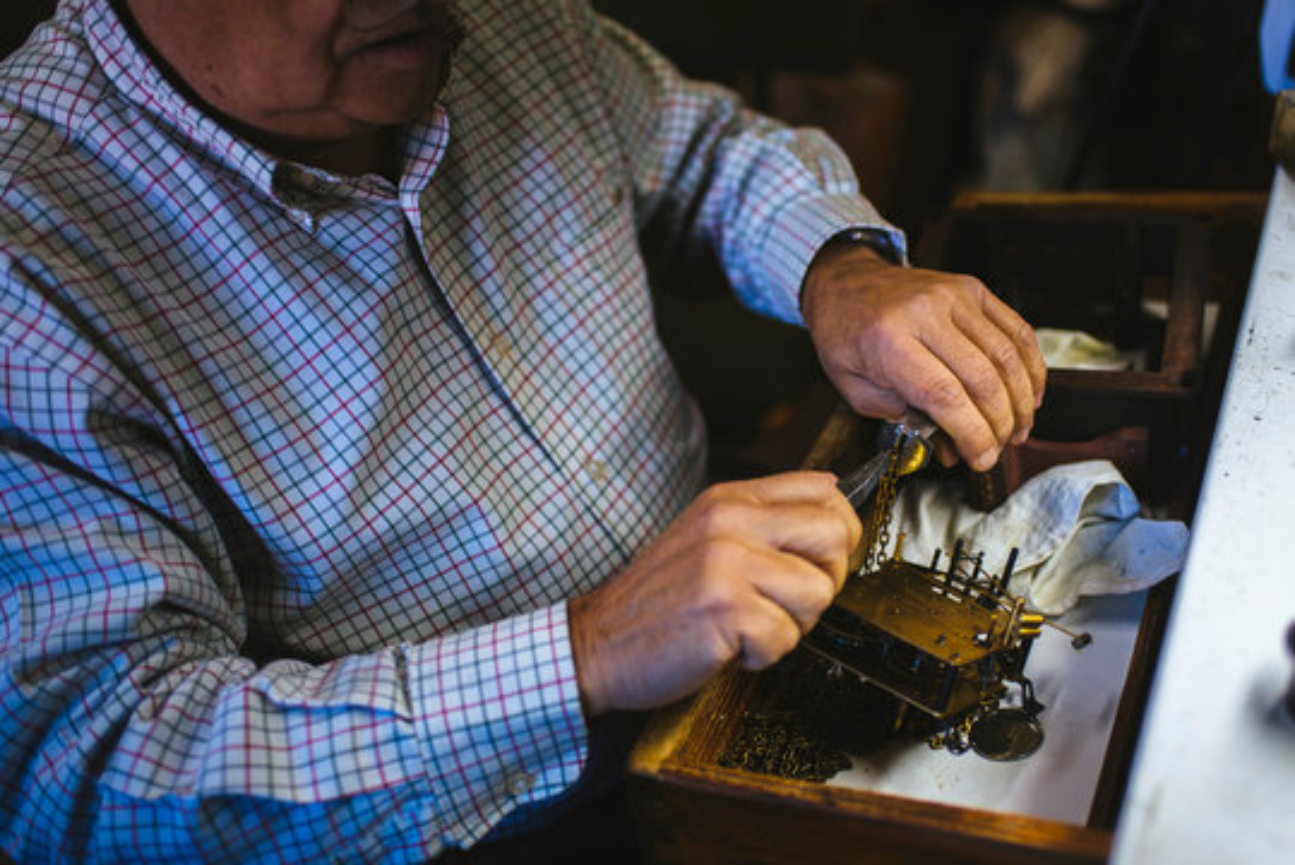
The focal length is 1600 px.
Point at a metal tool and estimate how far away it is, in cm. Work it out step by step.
Location: (882, 460)
Edge pixels: (846, 496), (933, 421)
Apparent size = √((933 − 846)² + (496 − 421)²) = 115 px
Physical size ≈ 5.0 cm
Depth = focal length × physical size ÷ apparent size = 1600 × 5.0 ÷ 115 = 69.6 cm
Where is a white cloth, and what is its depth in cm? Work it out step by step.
Location: (1048, 534)
Edge pixels: (892, 517), (1185, 549)
Apparent size = √((1185 − 892)² + (549 − 517)²) = 295 px
Physical size ≈ 13.1 cm
Depth = focal length × physical size ÷ apparent size = 1600 × 13.1 ÷ 295 = 71.1 cm
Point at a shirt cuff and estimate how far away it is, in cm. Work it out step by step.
Location: (498, 719)
Edge pixels: (467, 844), (520, 616)
Apparent size = √((520 − 467)² + (844 − 616)²) = 234 px
Physical size ≈ 9.5 cm
Depth = focal length × physical size ÷ apparent size = 1600 × 9.5 ÷ 234 = 65.0 cm
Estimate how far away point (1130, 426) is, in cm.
74.5
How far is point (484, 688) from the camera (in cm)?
64.2
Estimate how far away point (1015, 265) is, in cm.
88.1
